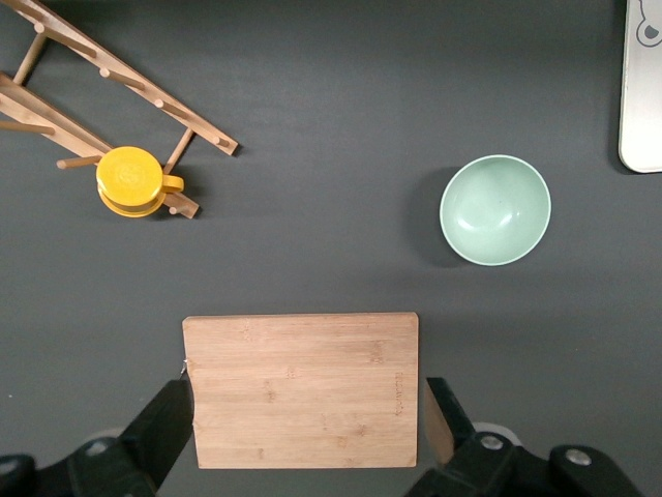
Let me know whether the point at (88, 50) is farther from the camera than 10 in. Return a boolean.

true

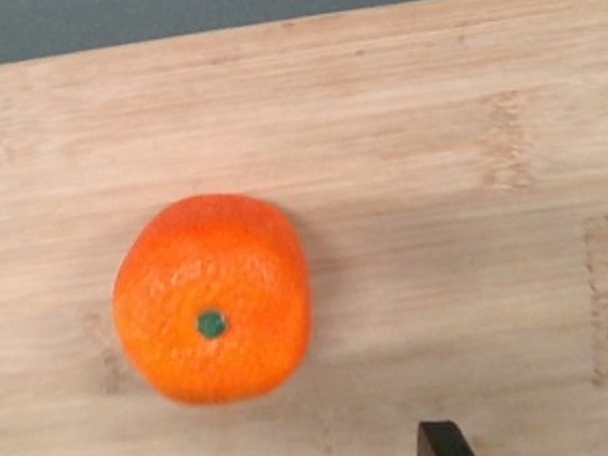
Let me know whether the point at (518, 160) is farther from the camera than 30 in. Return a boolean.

false

